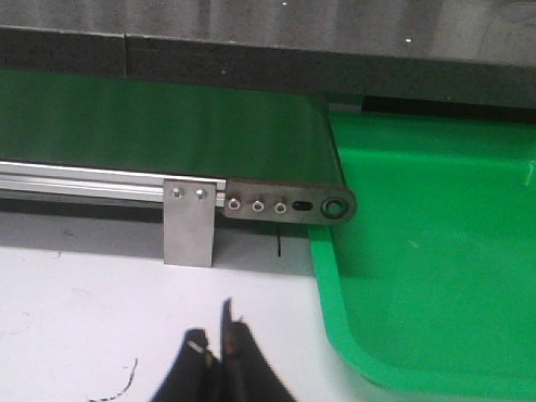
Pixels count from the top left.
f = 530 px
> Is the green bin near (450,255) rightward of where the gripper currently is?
Yes
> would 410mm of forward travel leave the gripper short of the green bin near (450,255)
No
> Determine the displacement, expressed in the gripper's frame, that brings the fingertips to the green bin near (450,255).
Right: 171mm; down: 89mm; forward: 260mm
